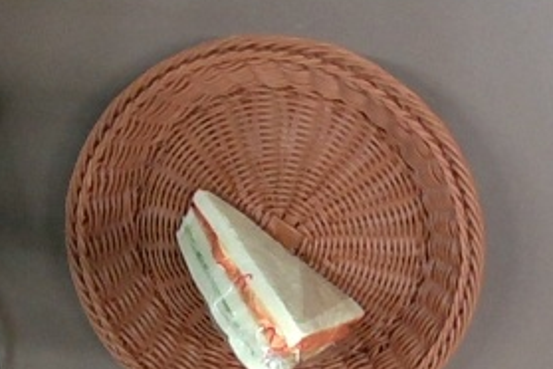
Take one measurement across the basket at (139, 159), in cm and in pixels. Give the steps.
Real span ≈ 29.2 cm
Edges: (66, 237), (484, 237)
Apparent span = 484 − 66 = 418 px
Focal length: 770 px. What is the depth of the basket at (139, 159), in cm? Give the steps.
Distance = focal length × real span ÷ apparent span = 770 × 29.2 ÷ 418 = 53.8 cm
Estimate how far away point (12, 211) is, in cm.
59.6
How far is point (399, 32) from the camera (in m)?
0.532
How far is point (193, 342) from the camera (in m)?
0.602
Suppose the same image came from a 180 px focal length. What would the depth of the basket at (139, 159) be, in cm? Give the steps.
Distance = focal length × real span ÷ apparent span = 180 × 29.2 ÷ 418 = 12.6 cm
